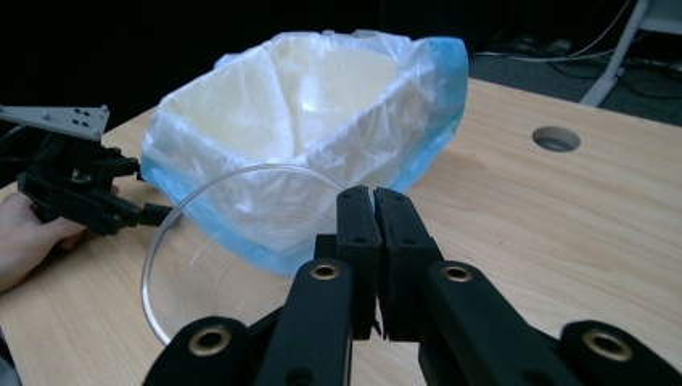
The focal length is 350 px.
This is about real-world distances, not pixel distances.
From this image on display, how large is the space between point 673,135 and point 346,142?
0.401 metres

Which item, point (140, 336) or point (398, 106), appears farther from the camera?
point (140, 336)

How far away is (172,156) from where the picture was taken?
257 millimetres

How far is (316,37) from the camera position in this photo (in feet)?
1.068

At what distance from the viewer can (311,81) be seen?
1.123ft

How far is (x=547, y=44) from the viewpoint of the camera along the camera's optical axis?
6.354ft

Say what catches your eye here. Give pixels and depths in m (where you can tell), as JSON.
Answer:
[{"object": "cup", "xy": [234, 248]}, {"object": "blue-edged plastic bag", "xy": [435, 89], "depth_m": 0.252}]

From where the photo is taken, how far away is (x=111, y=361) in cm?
28.2

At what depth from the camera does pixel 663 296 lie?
0.860 feet

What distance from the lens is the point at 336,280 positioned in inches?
2.74

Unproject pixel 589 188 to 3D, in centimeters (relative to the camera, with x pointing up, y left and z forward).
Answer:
(0.5, -24.9, 34.5)

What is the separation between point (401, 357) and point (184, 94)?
26.9cm

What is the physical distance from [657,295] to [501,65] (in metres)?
1.864

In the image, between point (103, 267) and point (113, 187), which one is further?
point (113, 187)

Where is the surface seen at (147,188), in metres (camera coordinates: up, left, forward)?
(0.006, 0.239, 0.433)

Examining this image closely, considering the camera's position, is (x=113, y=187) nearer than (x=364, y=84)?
No

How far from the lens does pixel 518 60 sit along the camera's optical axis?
6.104ft

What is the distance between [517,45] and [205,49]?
1806mm
